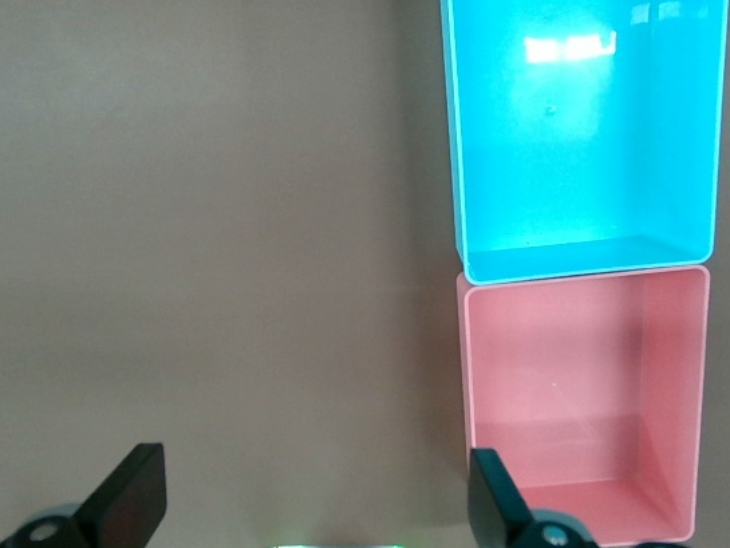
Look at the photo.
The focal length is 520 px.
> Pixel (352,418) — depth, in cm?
65.1 centimetres
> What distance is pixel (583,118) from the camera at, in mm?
564 millimetres
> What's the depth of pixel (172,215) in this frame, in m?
0.588 metres
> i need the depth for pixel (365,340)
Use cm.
62.6 centimetres
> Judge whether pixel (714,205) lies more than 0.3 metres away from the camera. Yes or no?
Yes
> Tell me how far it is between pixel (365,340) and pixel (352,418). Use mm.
105 millimetres
